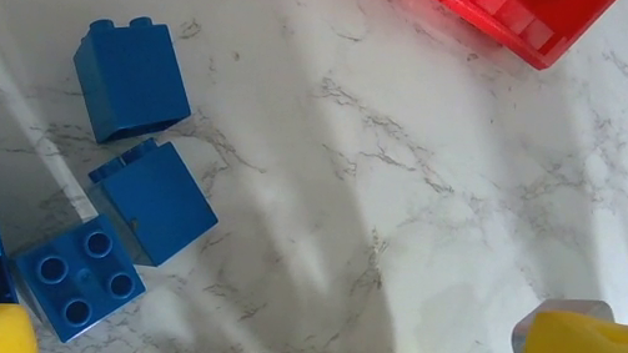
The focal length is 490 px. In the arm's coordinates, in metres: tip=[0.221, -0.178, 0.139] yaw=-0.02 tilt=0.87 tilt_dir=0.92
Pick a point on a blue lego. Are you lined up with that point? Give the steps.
Blue lego: pixel (127, 67)
Where the gripper would land if lowered straight down: (134, 298)
Gap right in the image: about -0.004 m
Gap up in the image: about 0.085 m
Image right, in the arm's axes = (cos(yaw), sin(yaw)) = (cos(-0.02), sin(-0.02)) = (1.000, -0.020)
Image up, in the arm's axes = (-sin(yaw), cos(yaw)) = (0.020, 1.000)
Move = gap right * image right + gap up * image up = -0.004 * (1.000, -0.020) + 0.085 * (0.020, 1.000) = (-0.002, 0.085) m
Target = tip + move = (0.221, -0.178) + (-0.002, 0.085) = (0.219, -0.093) m
Distance to move = sqrt((-0.002)^2 + 0.085^2) = 0.085 m
Lined up (within 0.02 m)? 0.085 >= 0.02, so no
